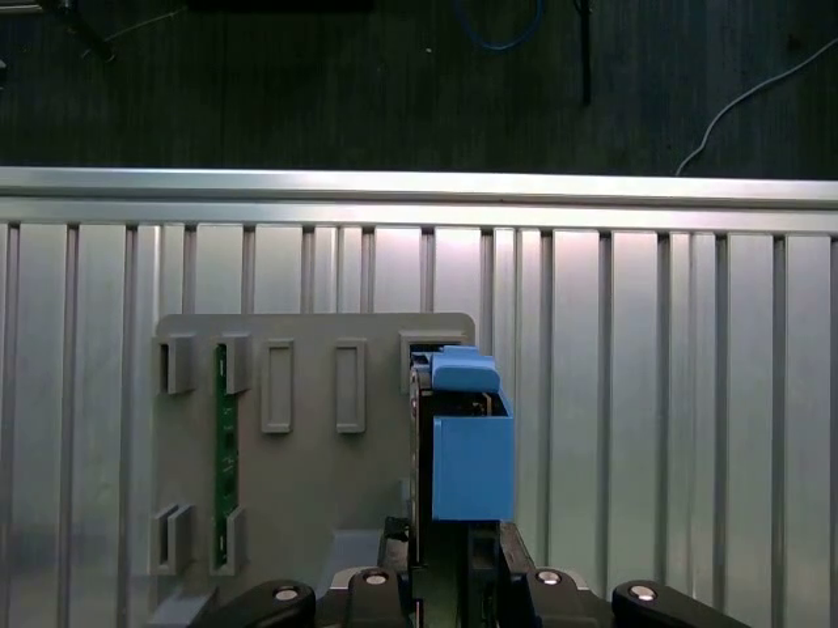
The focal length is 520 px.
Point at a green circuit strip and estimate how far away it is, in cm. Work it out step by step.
Location: (225, 402)
Edge pixels: (226, 347), (226, 563)
Size in pixels = 563 - 347 = 216 px
Actual size ~ 13.2 cm
Distance from the camera = focal length * actual size / size in pixels = 520 * 13.2 / 216 = 31.8 cm
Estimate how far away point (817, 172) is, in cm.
118.0
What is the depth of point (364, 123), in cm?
116.0
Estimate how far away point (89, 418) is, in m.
0.34
